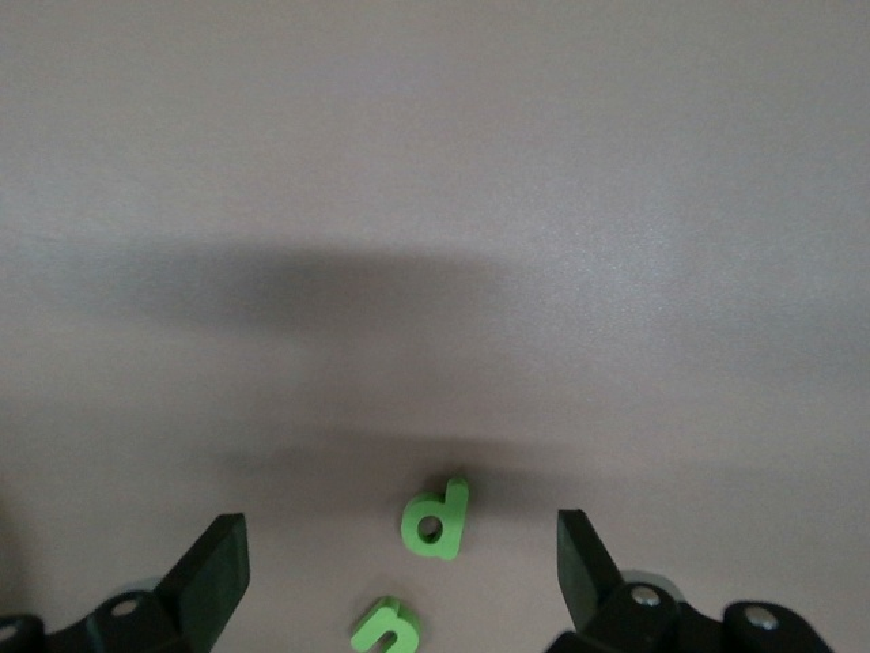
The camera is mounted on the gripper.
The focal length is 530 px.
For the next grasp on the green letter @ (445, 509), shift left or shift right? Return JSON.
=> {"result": "right"}
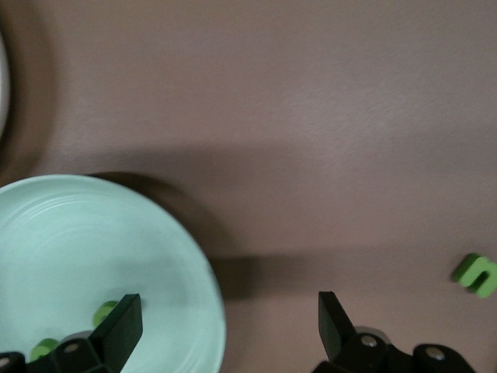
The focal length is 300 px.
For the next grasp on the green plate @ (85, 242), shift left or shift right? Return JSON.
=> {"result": "left"}
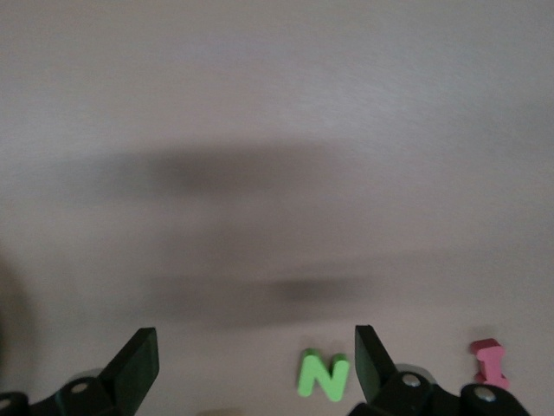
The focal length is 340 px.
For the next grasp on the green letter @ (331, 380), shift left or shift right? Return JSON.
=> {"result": "right"}
